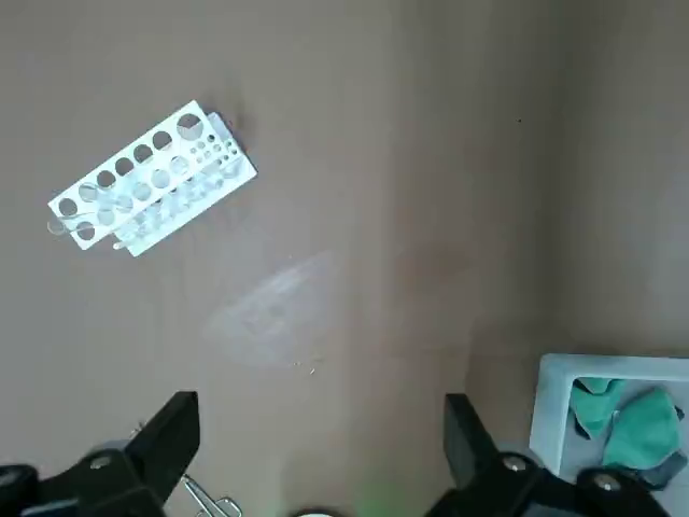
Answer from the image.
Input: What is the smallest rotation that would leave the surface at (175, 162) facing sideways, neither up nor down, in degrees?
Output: 89°.
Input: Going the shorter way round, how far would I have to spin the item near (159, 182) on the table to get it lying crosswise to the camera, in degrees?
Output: 33°.
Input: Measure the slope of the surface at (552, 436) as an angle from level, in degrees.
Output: 89°.
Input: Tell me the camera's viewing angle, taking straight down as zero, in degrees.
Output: 11°.
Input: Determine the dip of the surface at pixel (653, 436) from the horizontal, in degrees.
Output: 9°.
